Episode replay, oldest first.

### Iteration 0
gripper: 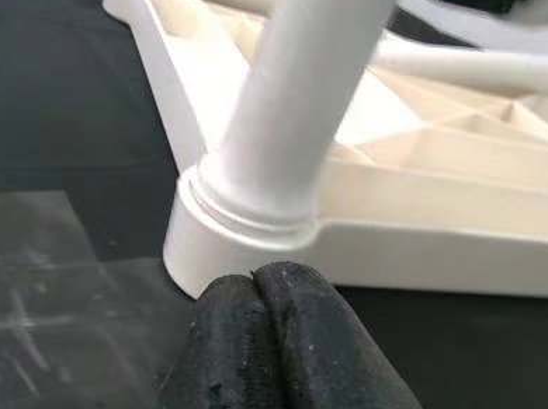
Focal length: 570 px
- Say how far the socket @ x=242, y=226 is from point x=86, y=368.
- 6.2 centimetres.
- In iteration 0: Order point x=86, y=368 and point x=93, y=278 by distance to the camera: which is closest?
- Point x=86, y=368.

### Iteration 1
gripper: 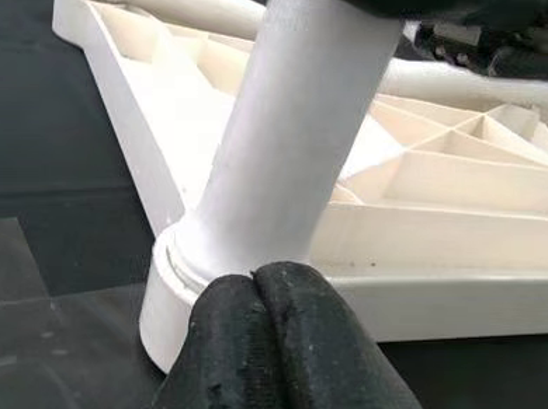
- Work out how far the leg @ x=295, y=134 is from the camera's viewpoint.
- 11.9 centimetres.
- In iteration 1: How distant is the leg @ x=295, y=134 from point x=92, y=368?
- 9.1 centimetres.
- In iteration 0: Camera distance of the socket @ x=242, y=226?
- 17.3 centimetres.

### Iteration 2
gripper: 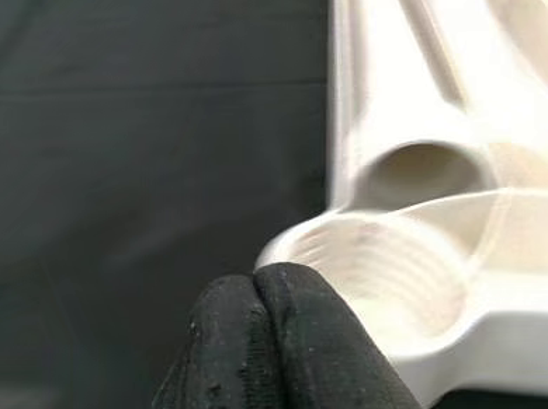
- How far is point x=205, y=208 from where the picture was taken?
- 26.8 centimetres.
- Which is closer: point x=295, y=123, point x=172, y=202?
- Point x=172, y=202.
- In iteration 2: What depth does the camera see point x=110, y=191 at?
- 28.2 centimetres.
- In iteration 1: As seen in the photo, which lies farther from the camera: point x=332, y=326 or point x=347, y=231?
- Point x=347, y=231.
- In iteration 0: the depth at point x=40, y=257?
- 19.2 centimetres.
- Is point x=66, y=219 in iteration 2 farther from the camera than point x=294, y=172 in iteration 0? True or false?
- True.
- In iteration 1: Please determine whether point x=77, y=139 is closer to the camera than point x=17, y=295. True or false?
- False.
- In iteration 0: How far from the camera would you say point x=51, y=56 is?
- 33.5 centimetres.
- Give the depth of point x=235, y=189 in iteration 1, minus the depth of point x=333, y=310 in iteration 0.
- 5.3 centimetres.
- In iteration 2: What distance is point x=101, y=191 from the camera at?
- 28.2 centimetres.
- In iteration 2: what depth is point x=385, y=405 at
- 6.4 centimetres.
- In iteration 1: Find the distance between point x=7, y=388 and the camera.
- 14.2 centimetres.
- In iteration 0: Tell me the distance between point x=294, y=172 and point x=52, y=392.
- 9.3 centimetres.
